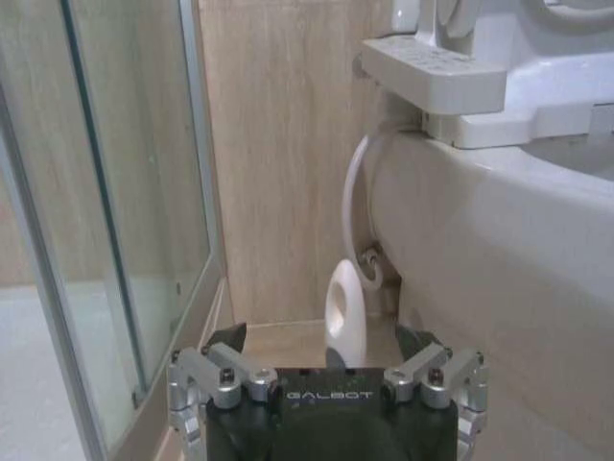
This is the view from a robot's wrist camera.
In terms of depth, which comes first from the camera: pixel (59, 306) or pixel (323, 127)? Answer in a sentence.
Pixel (59, 306) sits closer.
how far apart pixel (498, 237) and pixel (323, 127)
Measure in m. Answer in a sentence.
It's about 0.452 m.
Relative to pixel (483, 177), how far back does pixel (568, 133) sit? Measure in m. Tell me briefly.
Estimated 0.084 m.
So how far away from us is pixel (498, 237) in this picture? Measure in m. Answer in a sentence.
It's about 0.305 m away.
Find the depth of pixel (554, 158). Measure in m. Tell me briefly.
Approximately 0.407 m.
distance from camera to pixel (230, 126)? Measure in m. Tell me briefly.
0.662 m from the camera.
